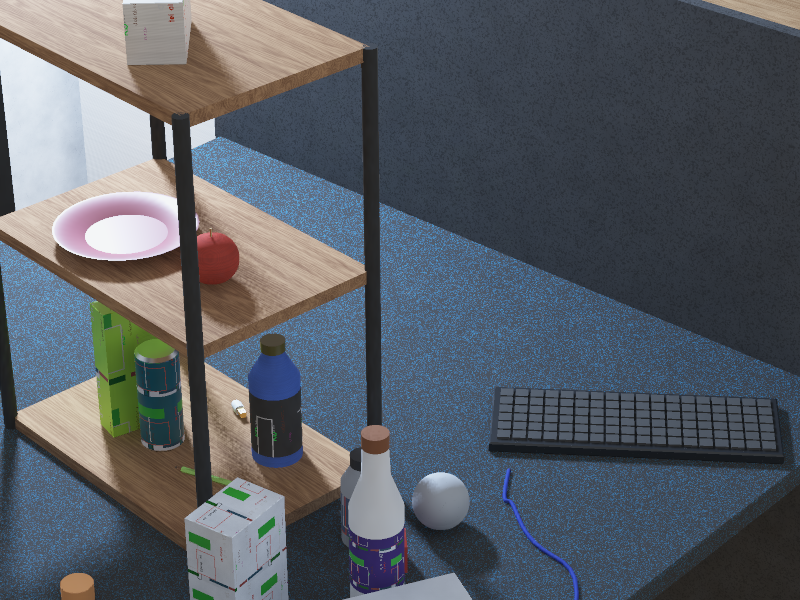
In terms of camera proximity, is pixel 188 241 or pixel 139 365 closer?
pixel 188 241

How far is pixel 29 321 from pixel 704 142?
3.079ft

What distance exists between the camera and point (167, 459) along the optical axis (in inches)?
99.50

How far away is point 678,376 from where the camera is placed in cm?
271.4

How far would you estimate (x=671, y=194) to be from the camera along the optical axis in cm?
274.2

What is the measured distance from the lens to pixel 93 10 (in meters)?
2.327

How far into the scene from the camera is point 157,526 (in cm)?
242.8

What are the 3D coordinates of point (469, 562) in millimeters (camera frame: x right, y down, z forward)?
(79, 298, 2374)

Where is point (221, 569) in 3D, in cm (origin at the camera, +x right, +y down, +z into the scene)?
(-18.7, 28.3, 219.4)

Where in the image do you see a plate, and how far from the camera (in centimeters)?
(120, 226), 245.7 centimeters

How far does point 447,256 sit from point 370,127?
740mm

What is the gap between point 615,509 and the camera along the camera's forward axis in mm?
2461

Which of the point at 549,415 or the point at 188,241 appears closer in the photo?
the point at 188,241

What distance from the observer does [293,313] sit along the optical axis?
230.9 cm

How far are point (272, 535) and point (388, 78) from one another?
0.988m

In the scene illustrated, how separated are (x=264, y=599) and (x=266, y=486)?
247 millimetres

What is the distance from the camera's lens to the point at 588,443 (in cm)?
255.6

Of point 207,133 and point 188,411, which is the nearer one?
point 188,411
